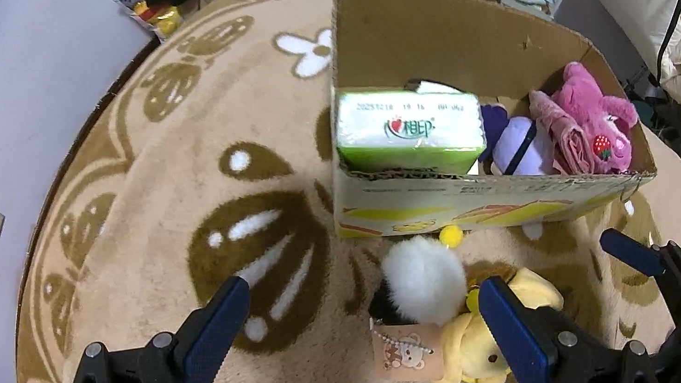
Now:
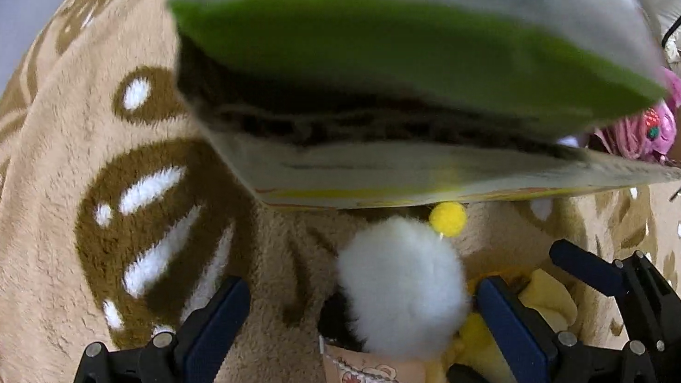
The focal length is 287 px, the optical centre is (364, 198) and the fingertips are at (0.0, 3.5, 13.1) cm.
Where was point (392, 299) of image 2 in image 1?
[415, 282]
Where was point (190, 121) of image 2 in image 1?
[284, 181]
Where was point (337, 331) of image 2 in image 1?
[381, 313]
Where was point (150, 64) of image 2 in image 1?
[246, 140]
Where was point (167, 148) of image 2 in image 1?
[268, 197]
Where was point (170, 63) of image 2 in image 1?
[262, 141]
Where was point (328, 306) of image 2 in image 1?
[374, 298]
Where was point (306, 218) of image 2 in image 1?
[361, 243]
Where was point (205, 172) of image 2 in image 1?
[295, 212]
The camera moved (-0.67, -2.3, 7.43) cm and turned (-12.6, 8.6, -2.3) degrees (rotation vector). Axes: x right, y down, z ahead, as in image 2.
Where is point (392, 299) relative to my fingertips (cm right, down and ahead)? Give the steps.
In image 1: (415, 282)
Lens distortion: small
Without the rotation = (415, 282) rotated by (12.6, -8.6, 2.3) degrees = (368, 217)
Parallax in y = 217 - 299 = -82 px
Pixels from centre = 217 - 198 = 19 px
Depth = (focal length * move down - pixels from centre * move ahead) / parallax = (287 * (-2.3) - 19 * 7.43) / (-82) = (-660.1 - 141.17) / (-82) = -801.27 / (-82) = 9.8 cm
Right of the camera: about 1.0 cm
Down from the camera: about 3.6 cm
Offset = (right, down, depth) - fingertips = (1.0, 3.6, 9.8) - (0.0, 3.5, 13.1) = (1.0, 0.1, -3.3) cm
Between the fingers? maybe
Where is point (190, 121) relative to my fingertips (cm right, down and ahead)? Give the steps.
In image 1: (284, 181)
Lens distortion: too large to triangulate
Depth: about 11.6 cm
Right of the camera: about -8.4 cm
Down from the camera: about -3.7 cm
Offset = (right, down, depth) - fingertips = (-8.4, -3.7, 11.6) - (0.0, 3.5, 13.1) = (-8.4, -7.2, -1.5) cm
Between the fingers? no
